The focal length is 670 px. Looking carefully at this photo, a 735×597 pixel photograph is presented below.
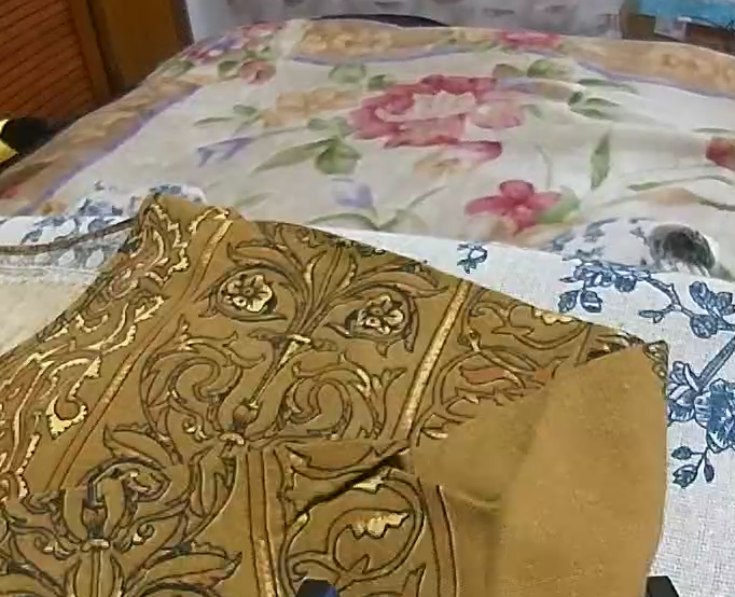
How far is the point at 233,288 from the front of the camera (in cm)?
18.6

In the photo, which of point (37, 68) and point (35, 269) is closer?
point (35, 269)

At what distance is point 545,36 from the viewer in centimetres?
113.5

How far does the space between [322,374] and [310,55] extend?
44.41 inches

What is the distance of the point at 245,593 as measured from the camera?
0.375 ft

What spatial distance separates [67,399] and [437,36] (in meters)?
1.16

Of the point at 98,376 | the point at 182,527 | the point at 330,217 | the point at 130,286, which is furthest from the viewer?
the point at 330,217

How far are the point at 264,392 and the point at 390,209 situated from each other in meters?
0.59

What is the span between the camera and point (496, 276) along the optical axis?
0.611 feet

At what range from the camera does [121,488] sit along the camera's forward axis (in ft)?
0.46

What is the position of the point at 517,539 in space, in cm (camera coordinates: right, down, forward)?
(2.5, 4.1, 10.6)

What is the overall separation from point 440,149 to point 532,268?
2.227ft

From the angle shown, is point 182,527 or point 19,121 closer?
point 182,527

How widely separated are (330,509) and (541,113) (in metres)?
0.86

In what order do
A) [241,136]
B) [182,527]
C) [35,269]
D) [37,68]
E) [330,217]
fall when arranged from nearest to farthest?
[182,527] < [35,269] < [330,217] < [241,136] < [37,68]

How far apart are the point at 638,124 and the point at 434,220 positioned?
14.43 inches

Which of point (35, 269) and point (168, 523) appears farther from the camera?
point (35, 269)

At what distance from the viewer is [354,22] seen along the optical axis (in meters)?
1.27

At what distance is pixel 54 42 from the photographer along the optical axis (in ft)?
3.60

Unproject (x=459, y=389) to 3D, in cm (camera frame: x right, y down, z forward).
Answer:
(2.0, 2.0, 14.3)

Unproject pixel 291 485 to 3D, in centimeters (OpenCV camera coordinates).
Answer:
(-1.6, 3.8, 13.2)

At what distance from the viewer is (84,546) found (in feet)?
0.42

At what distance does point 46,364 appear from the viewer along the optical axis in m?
0.18
